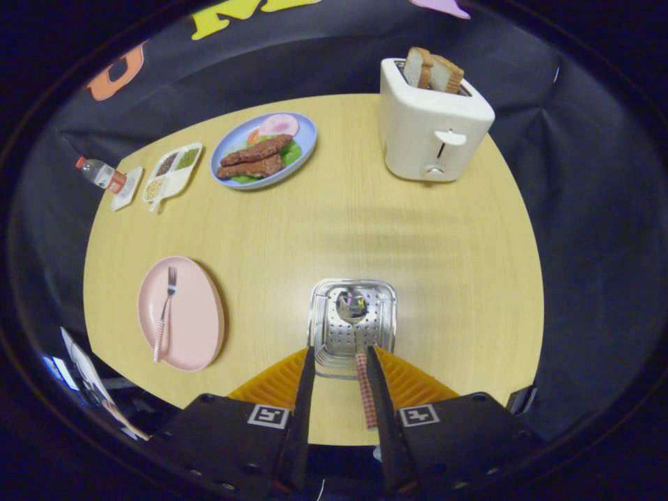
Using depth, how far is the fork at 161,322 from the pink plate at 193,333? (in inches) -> 3.4in.
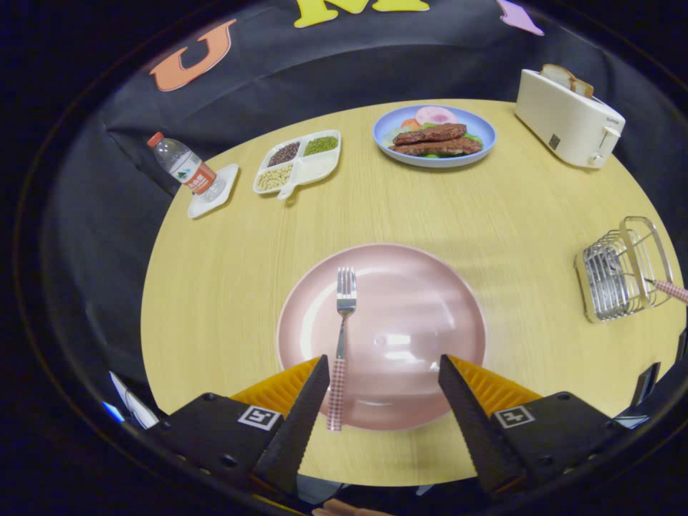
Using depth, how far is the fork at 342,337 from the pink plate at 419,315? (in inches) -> 3.2in.
